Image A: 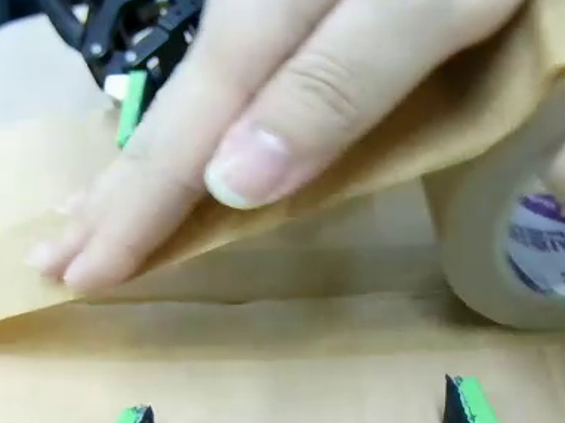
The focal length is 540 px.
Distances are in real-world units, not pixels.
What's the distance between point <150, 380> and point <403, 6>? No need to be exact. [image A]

Approximately 12 cm

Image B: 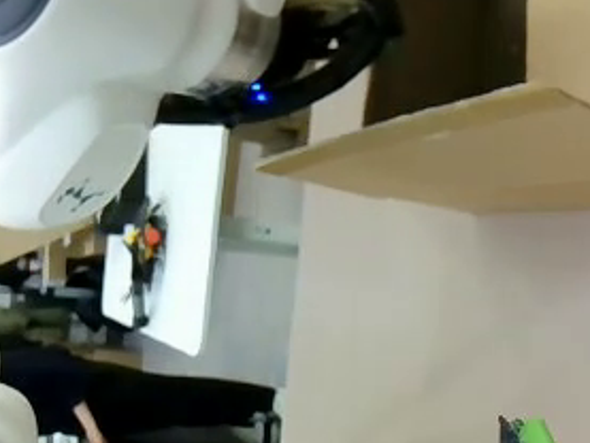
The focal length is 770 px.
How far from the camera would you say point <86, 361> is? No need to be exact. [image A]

Approximately 16 cm

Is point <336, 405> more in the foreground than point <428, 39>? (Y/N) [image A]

N

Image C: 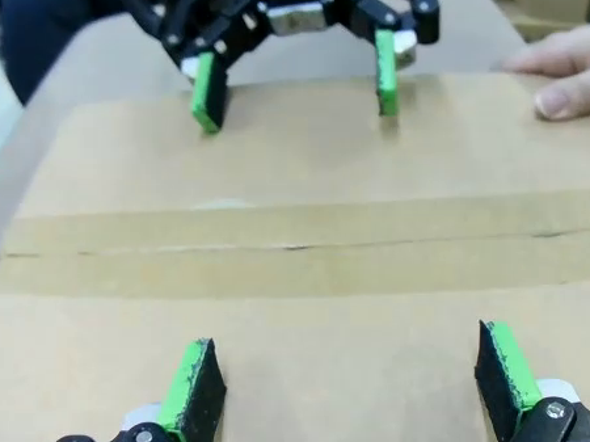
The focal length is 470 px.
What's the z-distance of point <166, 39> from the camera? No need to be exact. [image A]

Approximately 22 cm

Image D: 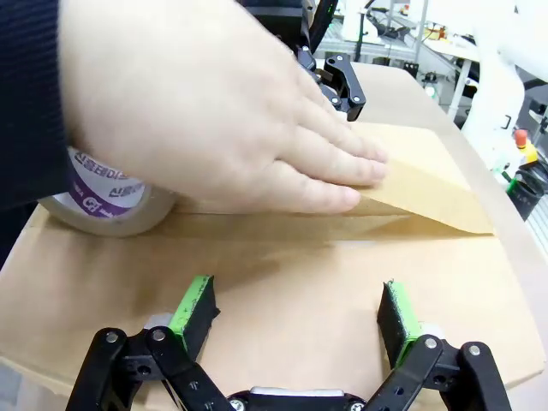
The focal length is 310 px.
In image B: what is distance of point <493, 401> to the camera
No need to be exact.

Approximately 66 cm

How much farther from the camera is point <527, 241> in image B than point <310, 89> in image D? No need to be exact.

52 cm

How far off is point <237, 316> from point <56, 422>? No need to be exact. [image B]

Approximately 106 cm

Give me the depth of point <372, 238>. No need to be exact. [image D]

Approximately 18 cm

